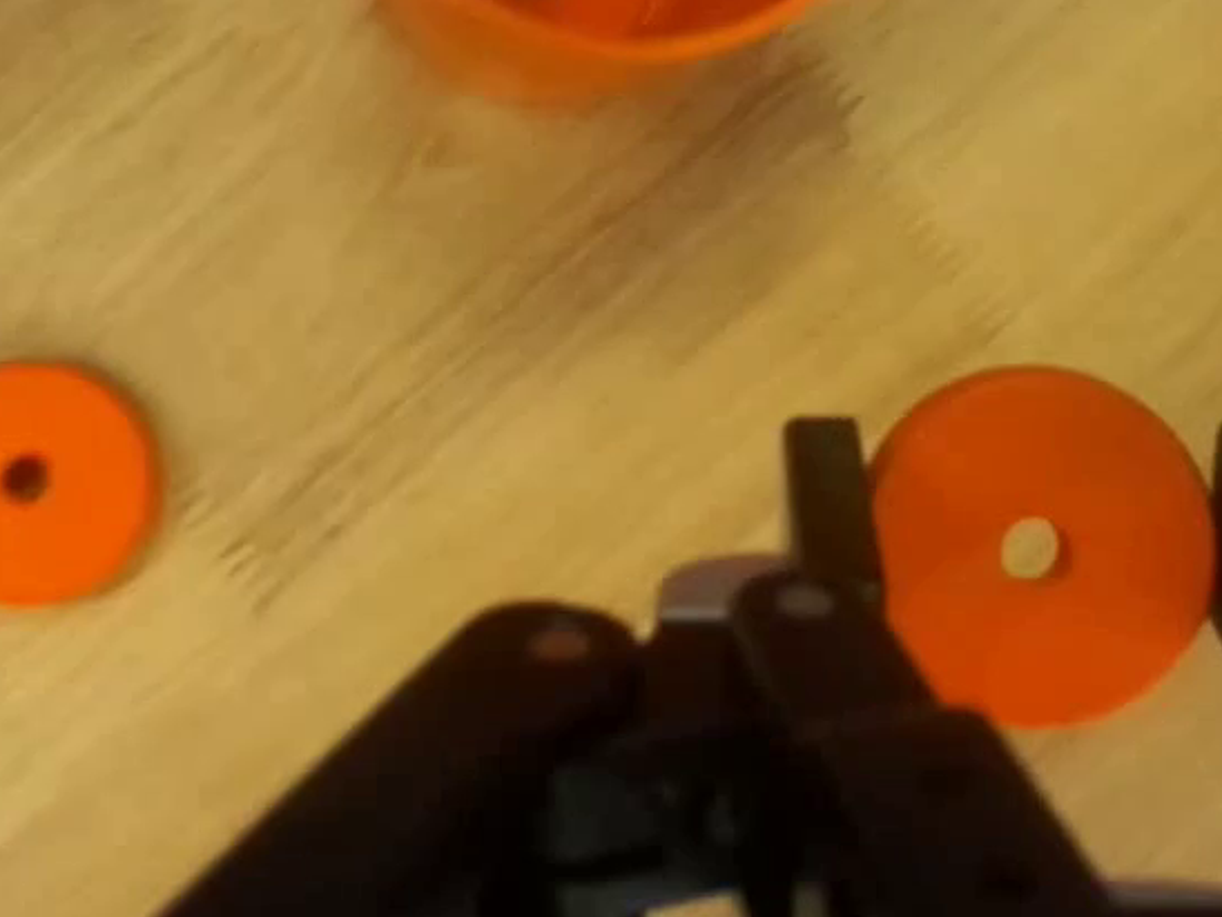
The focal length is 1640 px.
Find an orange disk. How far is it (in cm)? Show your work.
Location: (1035, 476)
Edge pixels: (1023, 368), (1071, 722)
Span in pixels = √((1071 - 1023)² + (722 - 368)²) = 357 px
Real span ≈ 3.6 cm
Distance = focal length · real span / span in pixels = 1640 · 3.6 / 357 = 16.5 cm
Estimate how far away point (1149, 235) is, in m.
0.310
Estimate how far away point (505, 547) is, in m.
0.275
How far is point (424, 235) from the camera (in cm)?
27.4
